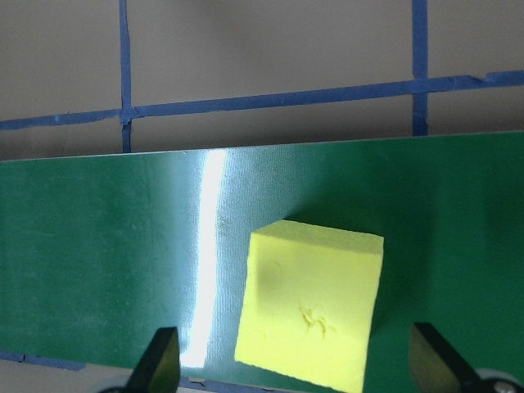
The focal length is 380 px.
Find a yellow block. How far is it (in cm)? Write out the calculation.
Position in the image: (312, 282)
Endpoints: (245, 295), (372, 314)
Apparent size = sqrt((372 - 245)^2 + (314 - 295)^2) = 128 px
Real size: about 5.5 cm
Depth = focal length * real size / apparent size = 380 * 5.5 / 128 = 16.3 cm
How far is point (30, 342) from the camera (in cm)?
28.7
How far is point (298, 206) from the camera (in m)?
0.224
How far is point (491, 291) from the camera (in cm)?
19.9
